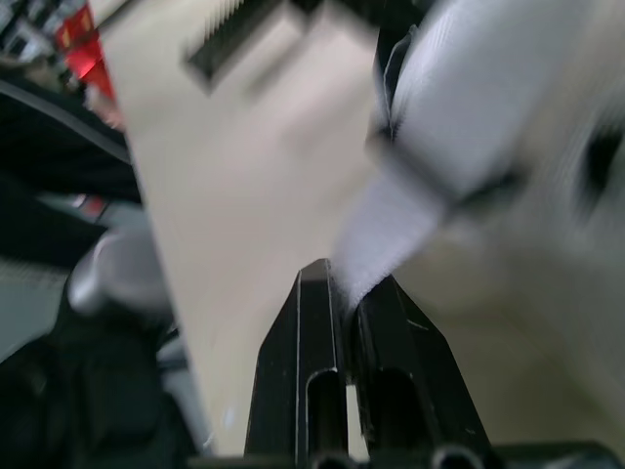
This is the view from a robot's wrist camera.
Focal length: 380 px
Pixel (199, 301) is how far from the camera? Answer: 15.9 cm
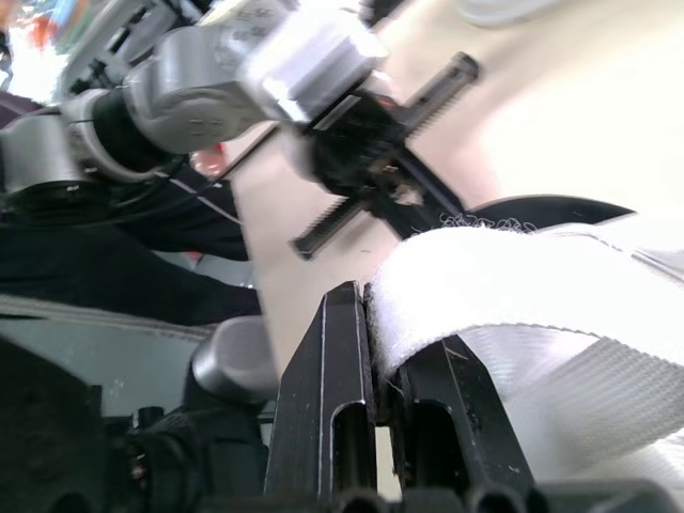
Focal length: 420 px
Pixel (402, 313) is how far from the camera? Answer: 6.7 cm
